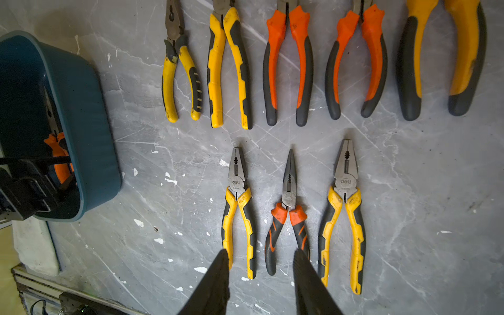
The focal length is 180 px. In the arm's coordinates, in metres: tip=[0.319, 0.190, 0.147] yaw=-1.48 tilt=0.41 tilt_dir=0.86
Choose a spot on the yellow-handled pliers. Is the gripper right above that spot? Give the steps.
Yellow-handled pliers: pixel (177, 51)
Where the gripper would land: (289, 184)
Gap right in the image ~ -0.146 m
Gap up in the image ~ 0.153 m
Image right, in the arm's axes = (cos(yaw), sin(yaw)) = (cos(-1.48), sin(-1.48)) = (0.091, -0.996)
Image up, in the arm's axes = (-sin(yaw), cos(yaw)) = (0.996, 0.091)
Move = gap right * image right + gap up * image up = -0.146 * (0.091, -0.996) + 0.153 * (0.996, 0.091) = (0.139, 0.159) m
Target = tip + move = (0.319, 0.190) + (0.139, 0.159) = (0.458, 0.349) m
Distance to move = sqrt(0.139**2 + 0.159**2) = 0.211 m
Lined up (within 0.02 m)? 0.211 >= 0.02, so no
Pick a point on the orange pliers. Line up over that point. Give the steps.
Orange pliers: pixel (294, 13)
Where the gripper would land: (289, 184)
Gap right in the image ~ 0.001 m
Gap up in the image ~ 0.169 m
Image right, in the arm's axes = (cos(yaw), sin(yaw)) = (cos(-1.48), sin(-1.48)) = (0.091, -0.996)
Image up, in the arm's axes = (-sin(yaw), cos(yaw)) = (0.996, 0.091)
Move = gap right * image right + gap up * image up = 0.001 * (0.091, -0.996) + 0.169 * (0.996, 0.091) = (0.168, 0.014) m
Target = tip + move = (0.319, 0.190) + (0.168, 0.014) = (0.487, 0.204) m
Distance to move = sqrt(0.168**2 + 0.014**2) = 0.169 m
Already lined up (within 0.02 m)? 0.169 >= 0.02, so no
